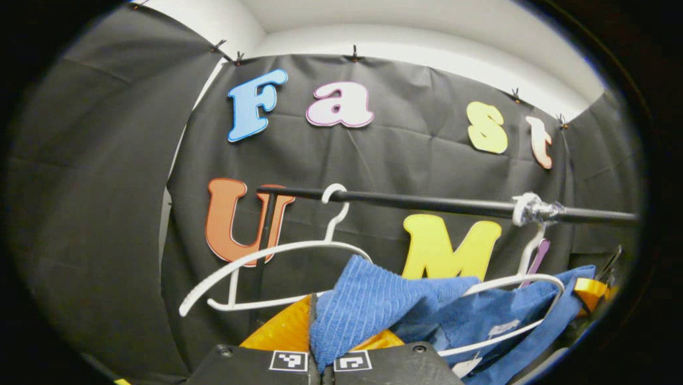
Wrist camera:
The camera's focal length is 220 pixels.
Measured point to point, the surface at (290, 167) and the surface at (169, 125) are 502 millimeters apart.
The camera is separated from the surface at (351, 185) by 604 millimeters.
The range from the camera to the surface at (303, 90) is 693 millimeters.
